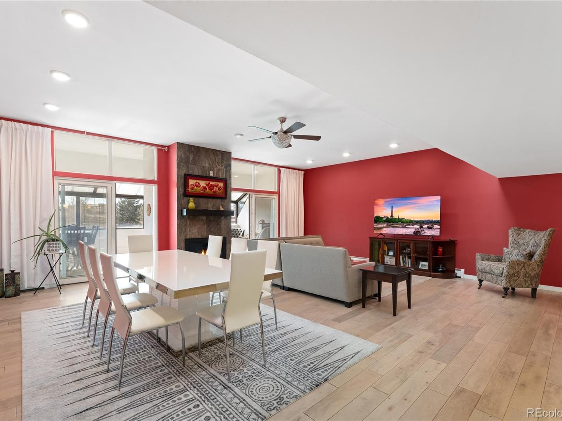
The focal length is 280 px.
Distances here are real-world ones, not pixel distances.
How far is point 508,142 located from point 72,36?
172 inches

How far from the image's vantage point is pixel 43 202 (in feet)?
14.9

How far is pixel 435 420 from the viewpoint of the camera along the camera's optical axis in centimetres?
176

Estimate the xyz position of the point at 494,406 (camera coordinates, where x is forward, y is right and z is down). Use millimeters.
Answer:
(1899, 1401, 1291)

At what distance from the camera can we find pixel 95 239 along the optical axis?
522 centimetres

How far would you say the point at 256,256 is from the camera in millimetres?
2228

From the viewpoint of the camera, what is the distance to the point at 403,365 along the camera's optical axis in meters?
2.38

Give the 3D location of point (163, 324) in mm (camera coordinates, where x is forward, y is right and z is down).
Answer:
(2189, -923, 890)

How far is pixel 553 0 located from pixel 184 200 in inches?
226

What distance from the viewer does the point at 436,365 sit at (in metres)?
2.39

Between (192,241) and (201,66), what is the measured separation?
13.1 ft

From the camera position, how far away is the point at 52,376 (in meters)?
2.13

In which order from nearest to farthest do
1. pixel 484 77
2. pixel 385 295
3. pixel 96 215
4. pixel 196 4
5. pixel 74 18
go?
pixel 196 4, pixel 484 77, pixel 74 18, pixel 385 295, pixel 96 215

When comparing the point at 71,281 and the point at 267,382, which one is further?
the point at 71,281

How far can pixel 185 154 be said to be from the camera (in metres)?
5.93

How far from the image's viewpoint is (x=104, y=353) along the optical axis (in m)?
2.52

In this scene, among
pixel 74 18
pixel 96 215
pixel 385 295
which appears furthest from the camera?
pixel 96 215

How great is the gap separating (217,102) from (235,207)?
4257 mm

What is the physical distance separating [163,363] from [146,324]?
0.46 m

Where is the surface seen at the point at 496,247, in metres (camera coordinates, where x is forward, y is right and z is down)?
(5.59, 4.15, 0.72)

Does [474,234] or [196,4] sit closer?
[196,4]

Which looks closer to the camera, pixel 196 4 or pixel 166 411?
pixel 196 4

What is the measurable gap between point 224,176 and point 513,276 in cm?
565
